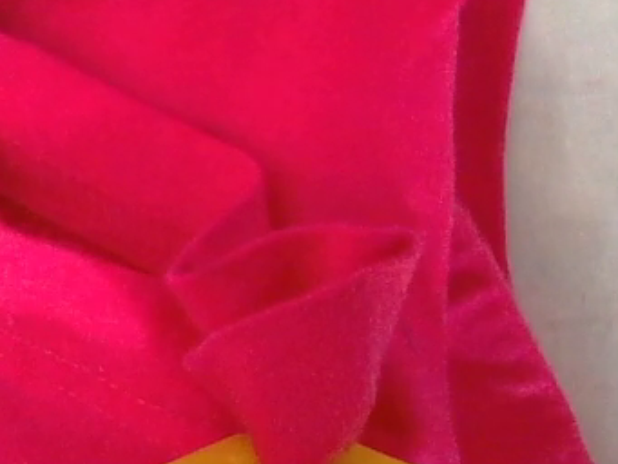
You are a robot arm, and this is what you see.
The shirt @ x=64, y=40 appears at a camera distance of 0.134 meters.
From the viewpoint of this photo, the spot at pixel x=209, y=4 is 0.130 meters away.
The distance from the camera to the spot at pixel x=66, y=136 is 0.134 meters.
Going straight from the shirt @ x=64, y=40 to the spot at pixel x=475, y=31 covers 0.077 meters.
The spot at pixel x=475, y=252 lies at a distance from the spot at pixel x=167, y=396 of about 0.065 meters.
